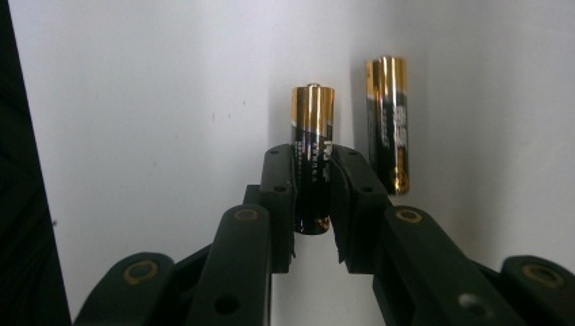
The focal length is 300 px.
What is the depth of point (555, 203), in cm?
12.4
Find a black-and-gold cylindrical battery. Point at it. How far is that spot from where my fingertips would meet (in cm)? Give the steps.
Where the fingertips would meet: at (310, 180), depth ≈ 11.2 cm
Black-and-gold cylindrical battery: at (312, 98), depth ≈ 8.9 cm
Forward = object depth - fingertip depth = 8.9 - 11.2 = -2.3 cm
Right of the fingertips ≈ -0.1 cm
Down from the fingertips ≈ -2.6 cm
Straight-line distance = √(forward² + right² + down²) = √((-2.3)² + (-0.1)² + (-2.6)²) = 3.5 cm
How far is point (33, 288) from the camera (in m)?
0.22
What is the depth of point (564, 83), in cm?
11.6
